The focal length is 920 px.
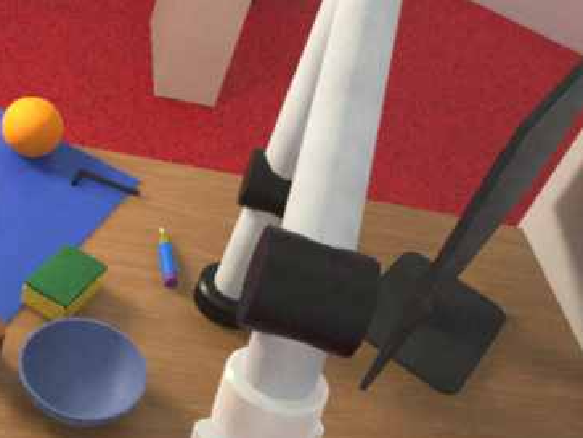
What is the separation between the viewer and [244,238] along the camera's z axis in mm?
1045

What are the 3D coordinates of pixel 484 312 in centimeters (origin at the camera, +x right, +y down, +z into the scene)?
(26.5, 12.9, 129.0)

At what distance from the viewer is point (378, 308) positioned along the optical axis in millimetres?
1216

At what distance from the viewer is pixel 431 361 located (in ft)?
3.851

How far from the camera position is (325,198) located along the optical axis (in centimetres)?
60.6

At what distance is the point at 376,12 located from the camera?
72.9 centimetres

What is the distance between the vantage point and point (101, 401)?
95.4cm

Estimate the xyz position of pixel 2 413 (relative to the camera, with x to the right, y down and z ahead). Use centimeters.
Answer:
(-29.1, 19.6, 90.5)

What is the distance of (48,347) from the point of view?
96.4 centimetres

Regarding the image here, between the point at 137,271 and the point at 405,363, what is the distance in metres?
0.352

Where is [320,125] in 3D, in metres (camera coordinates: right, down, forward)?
(0.020, -0.066, 0.653)

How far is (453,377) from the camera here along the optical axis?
45.89 inches

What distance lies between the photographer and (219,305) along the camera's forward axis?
1084 mm
